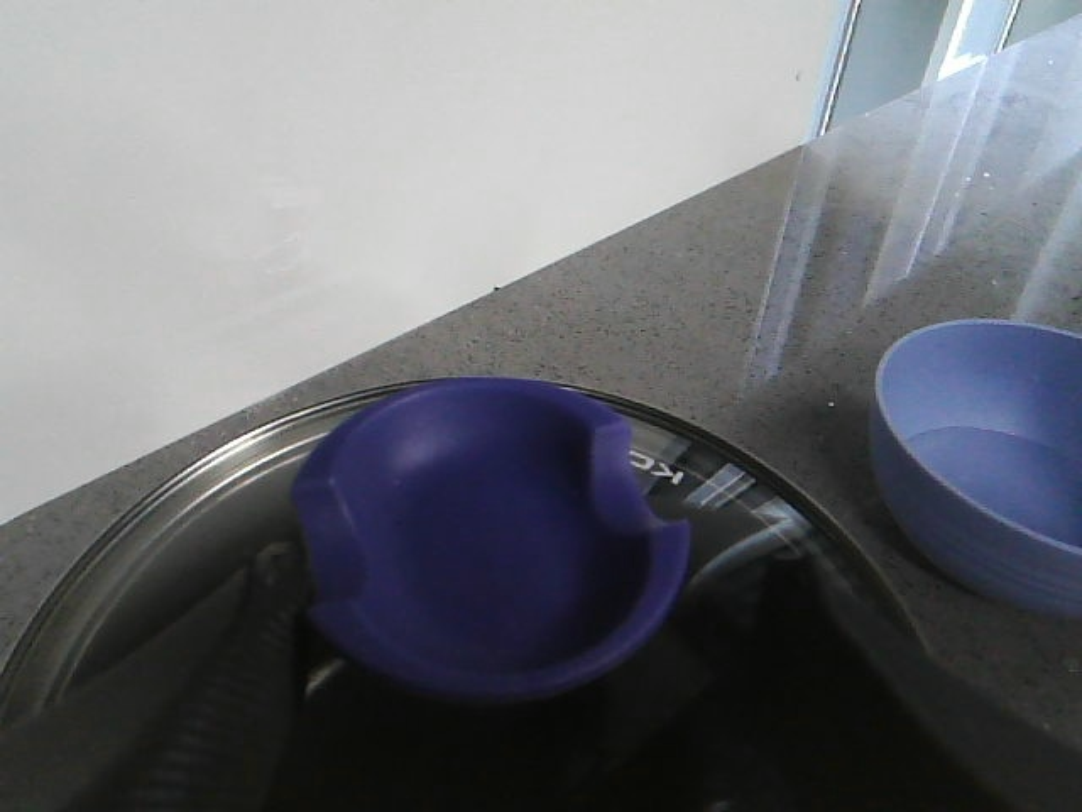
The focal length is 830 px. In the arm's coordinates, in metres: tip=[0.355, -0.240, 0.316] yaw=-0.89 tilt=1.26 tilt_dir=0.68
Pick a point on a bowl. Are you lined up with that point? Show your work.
Bowl: pixel (978, 396)
Going straight down, the gripper lands at: (538, 611)
Offset right in the picture ≈ 0.215 m
Offset up in the picture ≈ 0.237 m
Picture right, in the arm's axes = (cos(yaw), sin(yaw)) = (cos(-0.89), sin(-0.89)) = (0.629, -0.777)
Picture up, in the arm's axes = (-sin(yaw), cos(yaw)) = (0.777, 0.629)
Move = offset right · picture right + offset up · picture up = 0.215 · (0.629, -0.777) + 0.237 · (0.777, 0.629) = (0.319, -0.018) m
New position = tip + move = (0.355, -0.240) + (0.319, -0.018) = (0.674, -0.258) m
Length of the move = √(0.319² + (-0.018)²) = 0.320 m
Lined up (within 0.02 m)? 0.320 ≥ 0.02, so no
